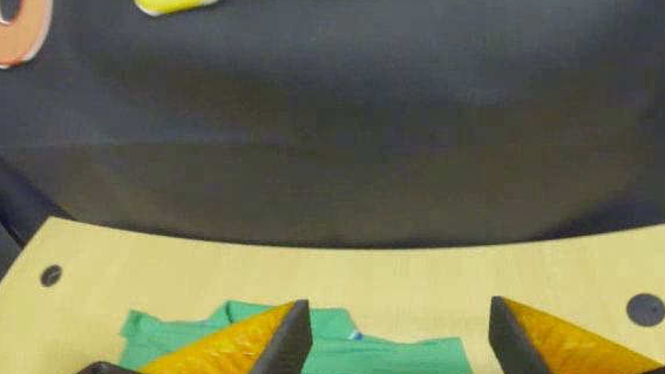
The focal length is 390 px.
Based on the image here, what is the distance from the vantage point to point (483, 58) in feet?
0.97

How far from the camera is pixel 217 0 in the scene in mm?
307

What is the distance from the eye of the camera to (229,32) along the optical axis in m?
0.33

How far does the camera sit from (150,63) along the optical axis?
14.29 inches

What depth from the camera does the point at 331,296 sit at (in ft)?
1.46

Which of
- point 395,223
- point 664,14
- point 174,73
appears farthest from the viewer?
point 395,223

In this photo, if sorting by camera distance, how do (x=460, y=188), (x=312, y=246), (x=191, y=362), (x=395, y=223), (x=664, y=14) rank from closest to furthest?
(x=191, y=362), (x=664, y=14), (x=460, y=188), (x=395, y=223), (x=312, y=246)

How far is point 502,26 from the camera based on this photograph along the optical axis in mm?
271

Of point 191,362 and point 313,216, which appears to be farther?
point 313,216

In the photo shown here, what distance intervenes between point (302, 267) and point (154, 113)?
28.5 centimetres

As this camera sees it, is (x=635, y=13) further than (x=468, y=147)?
No

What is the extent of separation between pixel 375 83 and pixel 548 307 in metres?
0.34

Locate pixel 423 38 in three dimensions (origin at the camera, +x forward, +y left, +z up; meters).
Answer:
(0.295, -0.076, 0.145)

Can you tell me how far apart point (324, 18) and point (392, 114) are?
12.2 cm

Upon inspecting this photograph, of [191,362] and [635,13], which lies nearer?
[191,362]

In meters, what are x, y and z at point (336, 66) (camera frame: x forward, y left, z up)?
(0.329, -0.001, 0.124)

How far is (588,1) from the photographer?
0.764ft

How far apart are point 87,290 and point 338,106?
1.624 ft

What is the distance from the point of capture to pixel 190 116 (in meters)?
0.40

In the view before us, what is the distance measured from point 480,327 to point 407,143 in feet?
0.79

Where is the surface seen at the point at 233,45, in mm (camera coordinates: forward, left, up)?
(333, 100, 150)

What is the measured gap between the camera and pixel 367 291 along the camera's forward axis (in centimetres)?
44.1

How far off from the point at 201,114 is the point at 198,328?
28.6 cm
